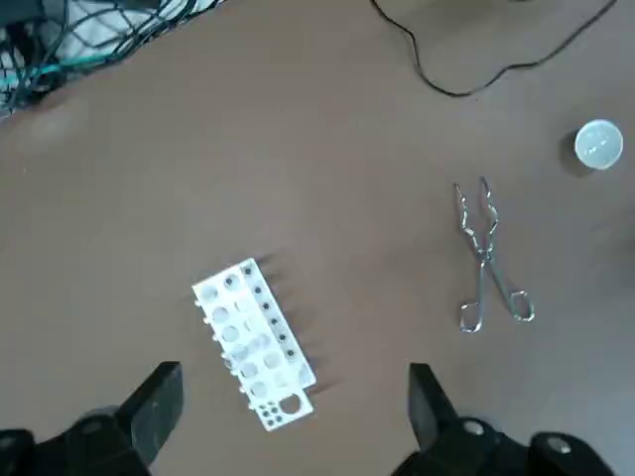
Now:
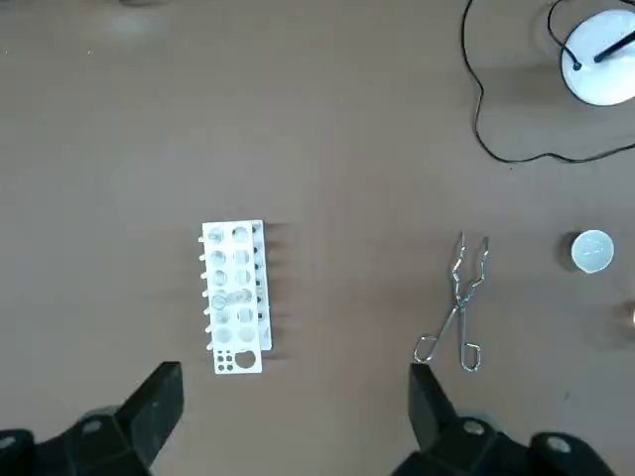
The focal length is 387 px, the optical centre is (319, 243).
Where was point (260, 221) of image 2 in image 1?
[251, 260]
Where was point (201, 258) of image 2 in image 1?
[206, 321]
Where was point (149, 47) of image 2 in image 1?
[76, 139]
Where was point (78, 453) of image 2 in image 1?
on the gripper
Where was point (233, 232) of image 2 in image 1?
[227, 282]
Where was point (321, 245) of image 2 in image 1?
[321, 257]
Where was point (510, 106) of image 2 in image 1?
[447, 38]
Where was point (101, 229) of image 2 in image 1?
[104, 332]
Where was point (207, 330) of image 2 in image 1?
[242, 390]
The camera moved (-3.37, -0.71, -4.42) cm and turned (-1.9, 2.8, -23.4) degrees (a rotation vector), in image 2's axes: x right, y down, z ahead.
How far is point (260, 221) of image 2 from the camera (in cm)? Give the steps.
Same point in image 1: (251, 260)
Lens distortion: small
Without the rotation = (251, 260) rotated by (1.9, -2.8, 23.4) degrees = (233, 215)
Shift in x = 233 - 260 = -27 px
Pixels from centre = 233 - 319 = -86 px
Depth = (focal length * move right - pixels from centre * move ahead) / shift = (387 * (-3.37) - (-86) * (-4.42)) / (-27) = (-1304.19 - 380.12) / (-27) = -1684.31 / (-27) = 62.4 cm
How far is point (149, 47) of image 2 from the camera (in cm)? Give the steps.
Same point in image 1: (76, 139)
Lens distortion: small
Without the rotation = (76, 139) rotated by (1.9, -2.8, 23.4) degrees = (113, 26)
Shift in x = 113 - 149 = -36 px
Pixels from centre = 113 - 319 = -206 px
Depth = (focal length * move right - pixels from centre * move ahead) / shift = (387 * (-3.37) - (-206) * (-4.42)) / (-36) = (-1304.19 - 910.52) / (-36) = -2214.71 / (-36) = 61.5 cm
